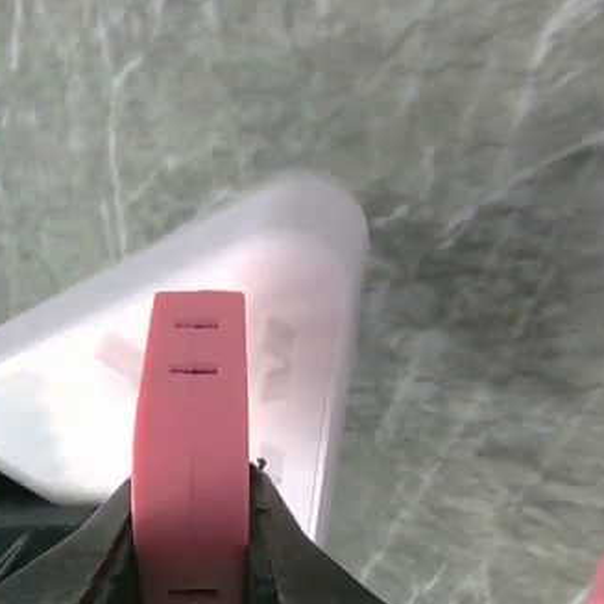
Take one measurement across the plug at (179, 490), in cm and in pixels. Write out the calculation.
Physical span ≈ 1.7 cm
Opposite edges: (132, 490), (248, 490)
Span in pixels = 248 − 132 = 116 px
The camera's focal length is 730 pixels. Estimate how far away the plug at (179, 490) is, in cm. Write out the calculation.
Depth = focal length × physical span / span in pixels = 730 × 1.7 / 116 = 10.7 cm
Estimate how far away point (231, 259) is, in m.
0.159
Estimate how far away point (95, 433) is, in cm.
20.4
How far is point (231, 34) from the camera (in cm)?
27.4
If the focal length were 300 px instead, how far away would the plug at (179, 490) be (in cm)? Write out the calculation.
Depth = focal length × physical span / span in pixels = 300 × 1.7 / 116 = 4.4 cm
